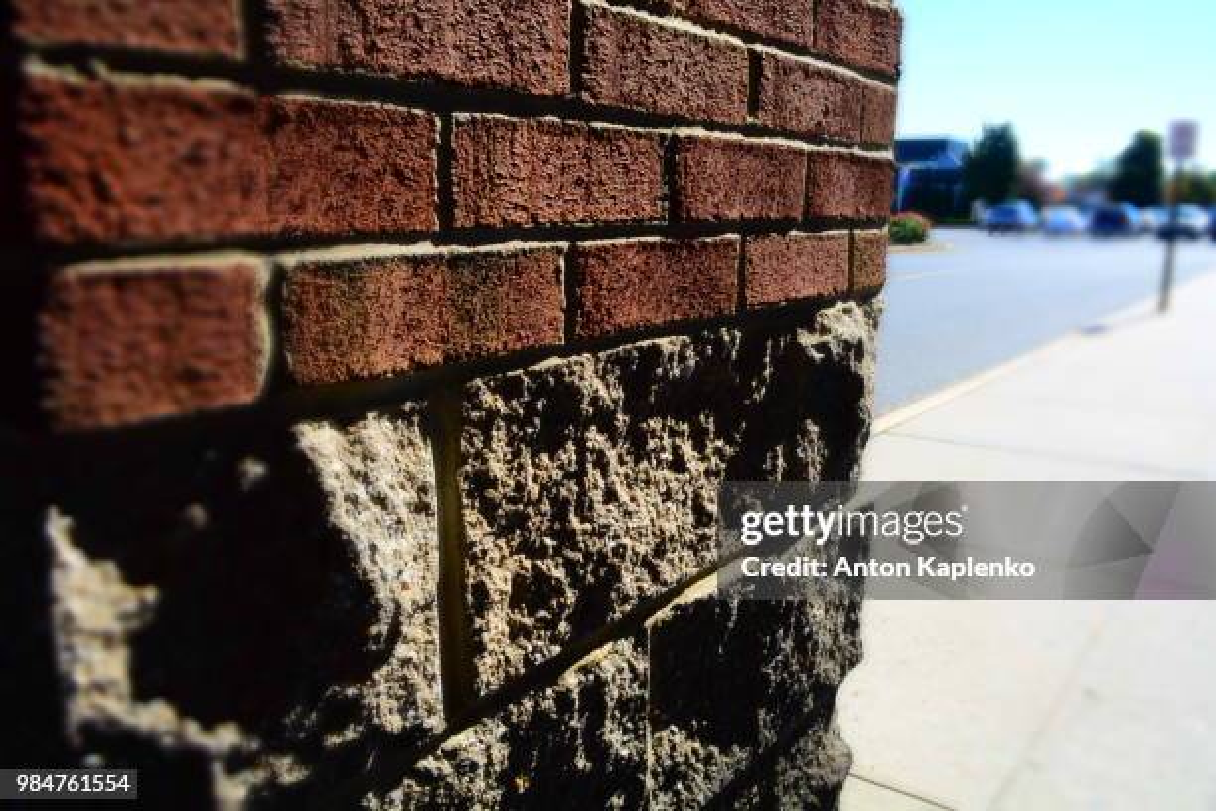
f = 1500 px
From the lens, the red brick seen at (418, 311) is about 83.8 cm away.
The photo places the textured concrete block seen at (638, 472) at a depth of 98.2 cm.
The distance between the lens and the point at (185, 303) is 75.6 cm.
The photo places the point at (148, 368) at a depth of 74.9 cm.
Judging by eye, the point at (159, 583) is 77.0 cm from the camera.
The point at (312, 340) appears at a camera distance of 80.1 cm.
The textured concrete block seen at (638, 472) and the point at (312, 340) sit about 26.5 cm from each other.
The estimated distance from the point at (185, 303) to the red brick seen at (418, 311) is 13.4 cm.
